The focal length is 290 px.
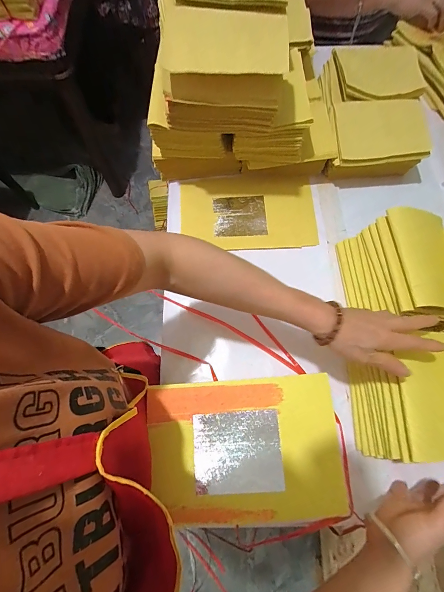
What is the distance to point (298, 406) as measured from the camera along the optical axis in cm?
35.6

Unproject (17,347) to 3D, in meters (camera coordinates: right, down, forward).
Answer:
(-0.133, 0.033, 0.186)

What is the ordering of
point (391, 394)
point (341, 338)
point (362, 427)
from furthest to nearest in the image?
1. point (362, 427)
2. point (391, 394)
3. point (341, 338)

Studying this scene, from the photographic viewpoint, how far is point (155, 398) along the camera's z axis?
1.192ft

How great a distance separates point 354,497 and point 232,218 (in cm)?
49.4

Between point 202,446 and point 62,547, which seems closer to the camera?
point 62,547

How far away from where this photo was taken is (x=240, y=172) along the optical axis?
0.59 m

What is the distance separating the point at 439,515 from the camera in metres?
0.29

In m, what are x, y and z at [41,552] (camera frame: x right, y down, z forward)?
(-0.103, 0.146, 0.164)

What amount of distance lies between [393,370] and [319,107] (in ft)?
1.62

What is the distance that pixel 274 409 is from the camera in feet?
1.18

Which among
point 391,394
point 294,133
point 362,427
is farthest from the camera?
point 294,133

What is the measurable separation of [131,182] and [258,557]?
195.7cm

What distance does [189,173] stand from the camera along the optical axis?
582 mm

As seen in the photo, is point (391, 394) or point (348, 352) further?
point (391, 394)

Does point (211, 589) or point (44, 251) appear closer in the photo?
point (44, 251)

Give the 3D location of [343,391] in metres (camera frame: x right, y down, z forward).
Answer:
(0.195, 0.154, 0.460)

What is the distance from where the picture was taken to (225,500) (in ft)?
1.09

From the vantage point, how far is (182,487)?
341 millimetres

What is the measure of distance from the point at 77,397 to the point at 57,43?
122.3cm

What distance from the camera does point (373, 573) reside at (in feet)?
0.91

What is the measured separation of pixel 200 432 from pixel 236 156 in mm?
463

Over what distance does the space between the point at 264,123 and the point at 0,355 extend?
44.4 cm
